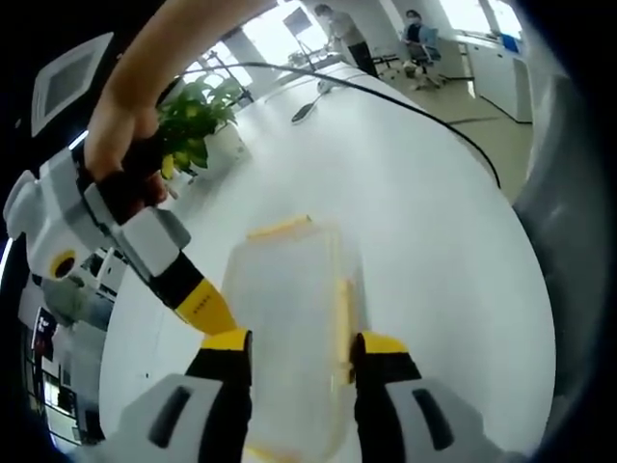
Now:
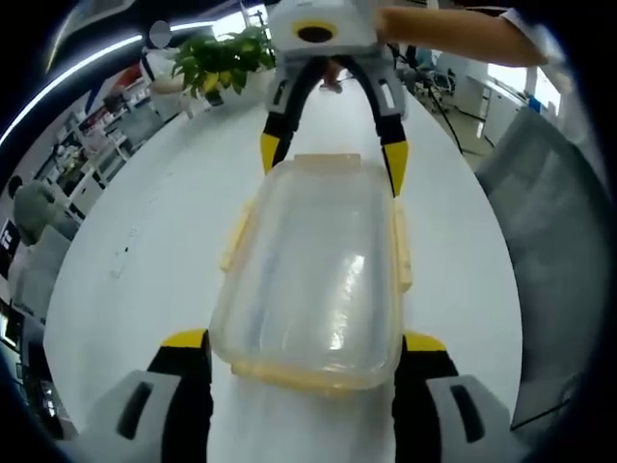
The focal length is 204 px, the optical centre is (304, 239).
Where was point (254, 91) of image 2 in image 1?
[220, 156]
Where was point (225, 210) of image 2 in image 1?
hidden
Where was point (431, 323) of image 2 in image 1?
out of view
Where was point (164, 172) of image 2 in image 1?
hidden
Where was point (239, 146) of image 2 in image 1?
[216, 248]
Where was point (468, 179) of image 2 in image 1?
[510, 233]
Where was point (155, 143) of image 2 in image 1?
hidden
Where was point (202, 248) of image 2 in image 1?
hidden
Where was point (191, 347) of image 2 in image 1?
on the gripper
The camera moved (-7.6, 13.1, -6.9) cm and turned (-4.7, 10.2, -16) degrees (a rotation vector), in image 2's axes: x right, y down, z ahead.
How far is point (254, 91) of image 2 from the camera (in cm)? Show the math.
Same point in image 1: (220, 156)
Lens distortion: too large to triangulate
Estimated depth ≈ 50.2 cm
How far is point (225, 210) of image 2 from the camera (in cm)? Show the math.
Same point in image 1: hidden, so can't triangulate
Estimated depth ≈ 26.8 cm
